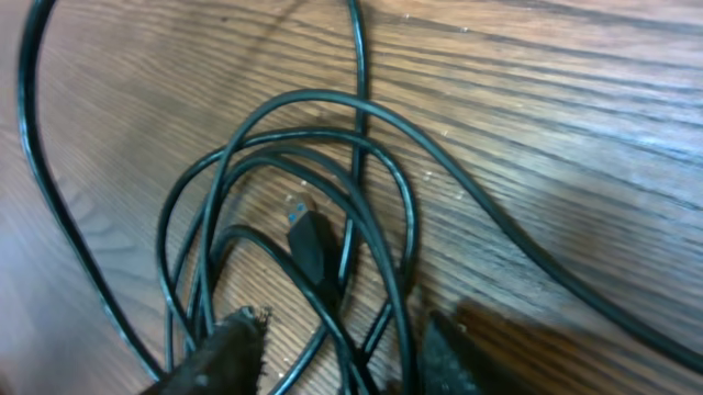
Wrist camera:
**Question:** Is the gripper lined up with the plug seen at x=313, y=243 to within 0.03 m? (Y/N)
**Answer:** Y

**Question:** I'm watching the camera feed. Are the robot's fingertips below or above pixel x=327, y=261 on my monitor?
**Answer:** below

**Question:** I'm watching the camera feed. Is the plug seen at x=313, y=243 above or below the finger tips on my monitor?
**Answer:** above

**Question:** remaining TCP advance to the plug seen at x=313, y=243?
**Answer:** 0.040 m

